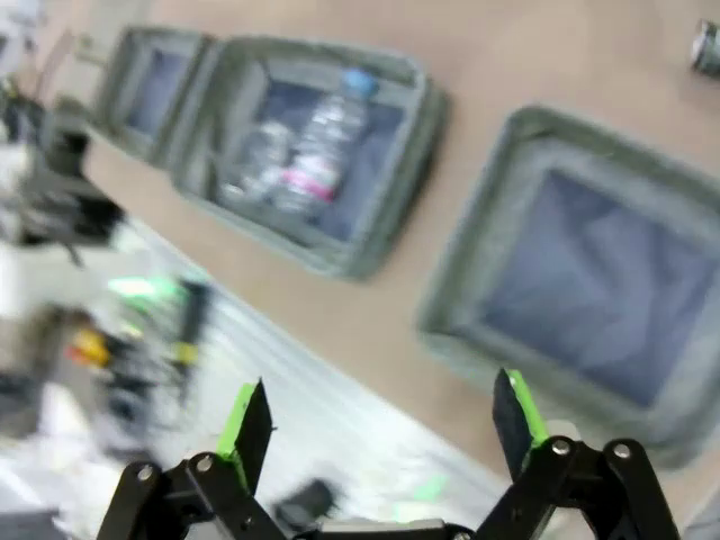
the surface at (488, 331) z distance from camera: 380 millimetres
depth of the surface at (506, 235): 370 millimetres
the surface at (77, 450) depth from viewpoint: 794 millimetres
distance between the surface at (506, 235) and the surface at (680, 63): 278 millimetres
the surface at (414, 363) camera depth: 421 millimetres
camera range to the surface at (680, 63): 285 millimetres
